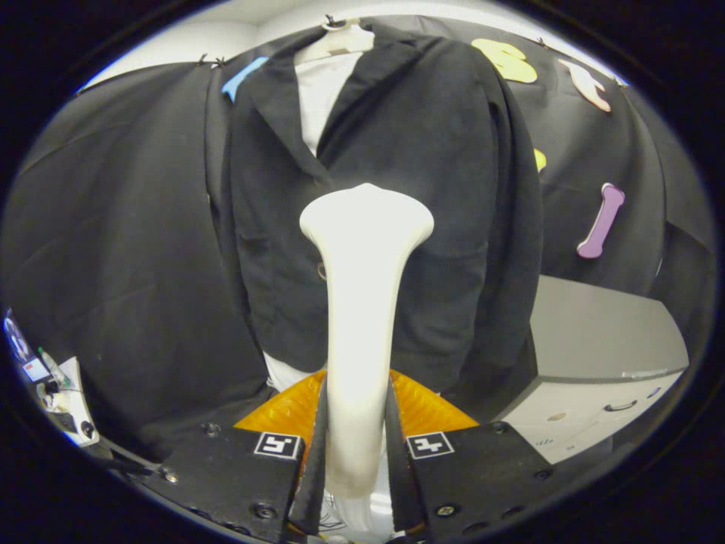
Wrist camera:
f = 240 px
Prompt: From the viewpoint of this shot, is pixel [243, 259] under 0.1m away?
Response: No

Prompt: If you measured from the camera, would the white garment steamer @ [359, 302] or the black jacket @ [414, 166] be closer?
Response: The white garment steamer

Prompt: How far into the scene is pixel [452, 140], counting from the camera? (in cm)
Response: 20.0cm

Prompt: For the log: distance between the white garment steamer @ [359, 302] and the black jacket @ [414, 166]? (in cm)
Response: 17.3cm

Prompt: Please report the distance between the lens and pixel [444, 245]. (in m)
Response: 0.232m

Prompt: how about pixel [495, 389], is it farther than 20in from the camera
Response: No

